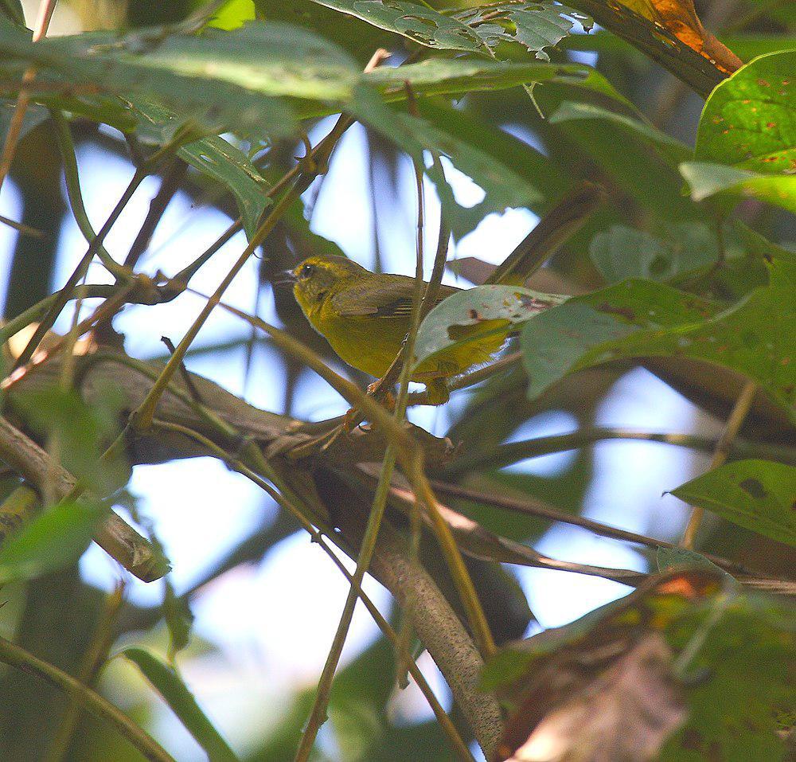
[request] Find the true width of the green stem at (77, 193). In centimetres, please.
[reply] 0.5 centimeters
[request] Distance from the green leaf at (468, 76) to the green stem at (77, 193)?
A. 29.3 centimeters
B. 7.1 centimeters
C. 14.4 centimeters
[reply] C. 14.4 centimeters
